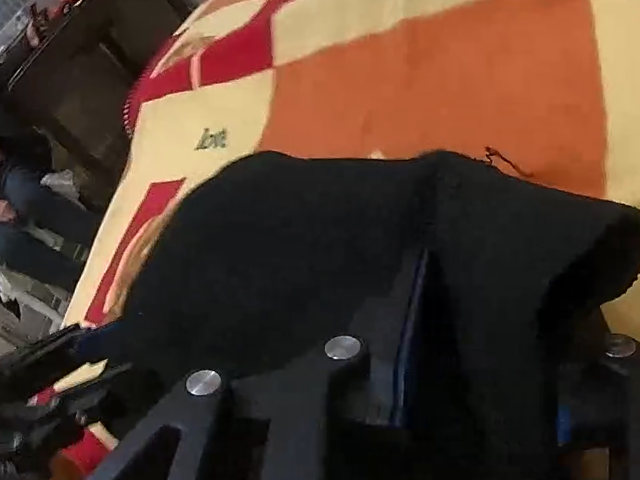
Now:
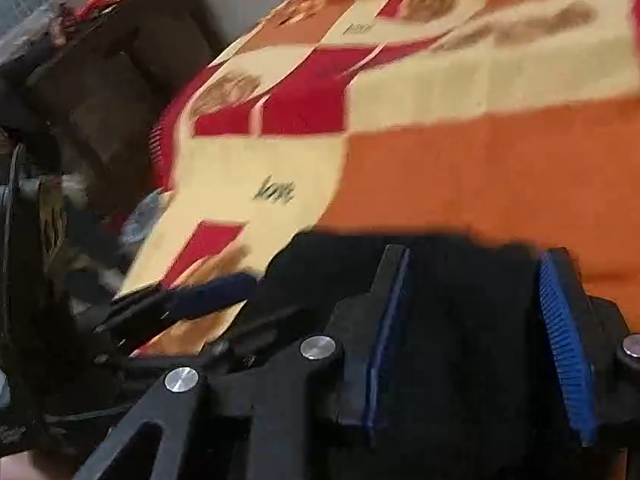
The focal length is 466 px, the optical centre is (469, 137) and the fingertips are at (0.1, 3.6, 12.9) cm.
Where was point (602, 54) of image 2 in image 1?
out of view
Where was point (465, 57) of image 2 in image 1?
out of view
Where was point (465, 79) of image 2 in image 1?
out of view
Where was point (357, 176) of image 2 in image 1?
[283, 109]
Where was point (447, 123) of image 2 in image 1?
[366, 39]
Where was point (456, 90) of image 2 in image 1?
[373, 2]
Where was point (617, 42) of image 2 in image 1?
out of view
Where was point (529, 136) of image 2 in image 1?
[451, 37]
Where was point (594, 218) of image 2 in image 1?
[526, 112]
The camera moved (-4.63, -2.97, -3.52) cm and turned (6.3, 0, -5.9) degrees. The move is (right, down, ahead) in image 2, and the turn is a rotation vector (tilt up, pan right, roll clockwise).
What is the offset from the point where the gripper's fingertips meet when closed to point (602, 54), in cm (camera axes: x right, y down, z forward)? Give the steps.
Same point in image 1: out of view, so can't triangulate
Depth by eye ≈ 31.1 cm
Right of the camera ≈ 9.3 cm
Down from the camera ≈ -5.8 cm
From the fingertips = (right, down, depth) - fingertips = (9.3, -5.8, 31.1) - (0.1, 3.6, 12.9) = (9.2, -9.4, 18.2) cm
Is that point where the fingertips would close? no
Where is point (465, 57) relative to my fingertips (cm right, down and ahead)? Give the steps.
Same point in image 1: out of view, so can't triangulate
Depth by eye ≈ 35.6 cm
Right of the camera = (x - centre x) * depth / focal length = (465 - 469) * 35.6 / 466 = -0.3 cm
Down from the camera = (y - centre y) * depth / focal length = (57 - 137) * 35.6 / 466 = -6.1 cm
From the fingertips = (right, down, depth) - fingertips = (-0.3, -6.1, 35.6) - (0.1, 3.6, 12.9) = (-0.4, -9.7, 22.7) cm
Is that point where the fingertips would close? no
